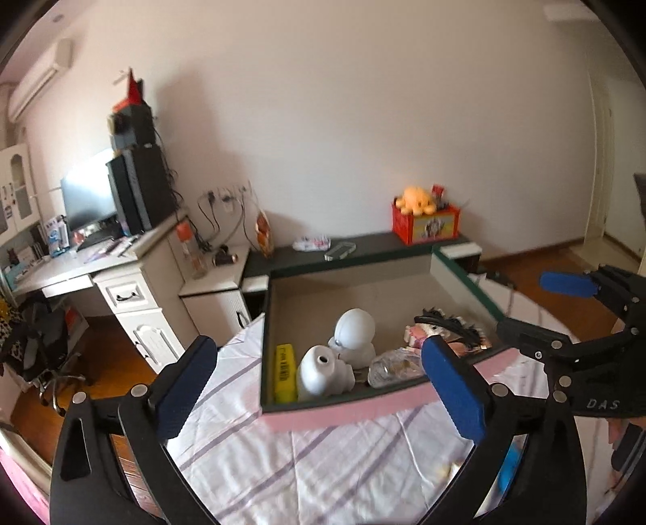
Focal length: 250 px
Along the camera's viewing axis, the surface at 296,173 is 1156 mm out.
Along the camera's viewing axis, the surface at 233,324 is 1081 mm out.
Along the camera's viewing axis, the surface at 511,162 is 1188 mm out.
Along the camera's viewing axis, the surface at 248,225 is 1246 mm out.
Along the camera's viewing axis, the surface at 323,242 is 1265 mm out.
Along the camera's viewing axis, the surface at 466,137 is 1114 mm out.
